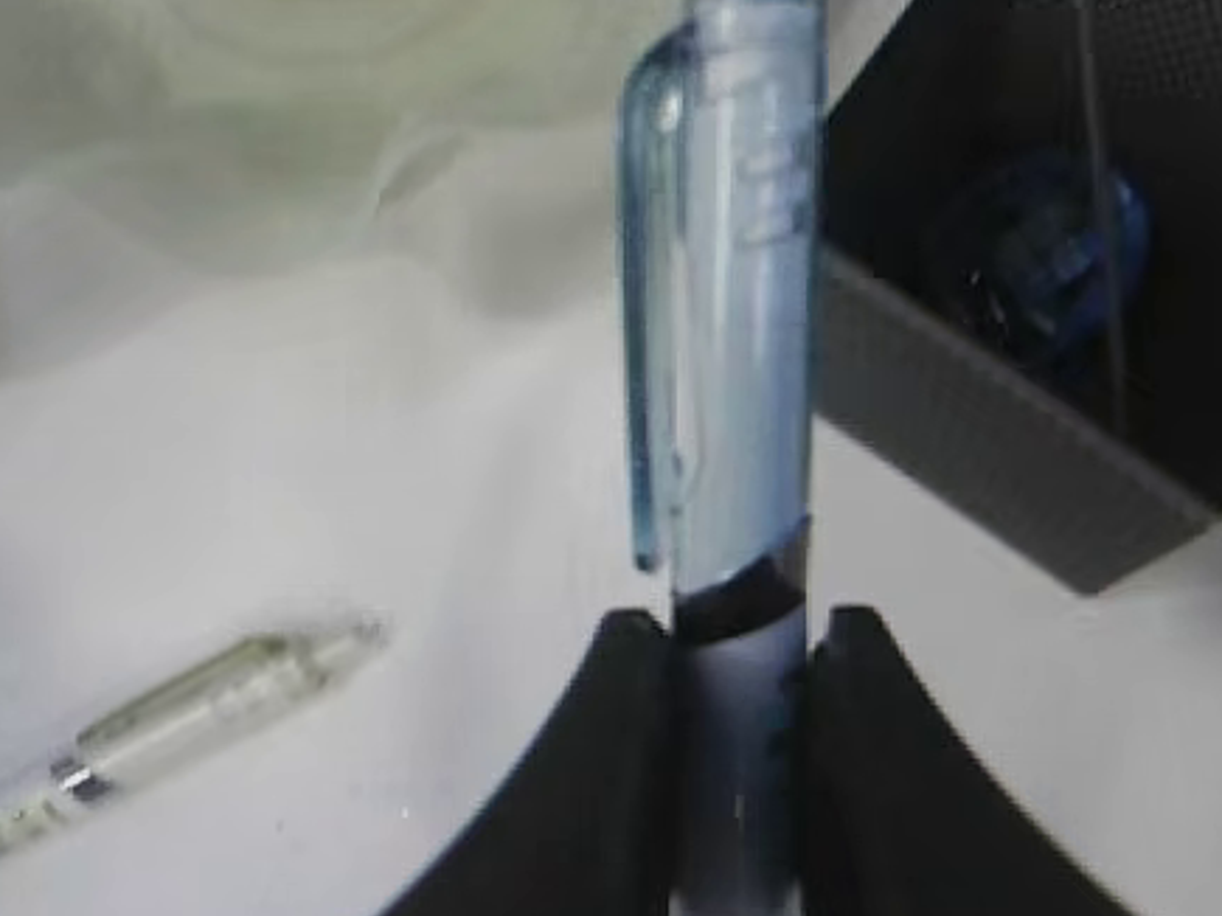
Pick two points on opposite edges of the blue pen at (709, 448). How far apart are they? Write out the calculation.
Physical size ≈ 1.5 cm
Edges: (626, 446), (809, 452)
Apparent size = √((809 − 626)² + (452 − 446)²) = 183 px
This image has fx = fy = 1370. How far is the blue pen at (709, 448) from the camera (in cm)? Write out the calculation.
Depth = focal length × physical size ÷ apparent size = 1370 × 1.5 ÷ 183 = 11.2 cm
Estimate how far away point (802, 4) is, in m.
0.101
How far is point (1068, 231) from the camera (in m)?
0.258
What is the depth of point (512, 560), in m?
0.283
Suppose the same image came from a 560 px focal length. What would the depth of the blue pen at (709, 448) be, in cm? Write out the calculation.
Depth = focal length × physical size ÷ apparent size = 560 × 1.5 ÷ 183 = 4.6 cm
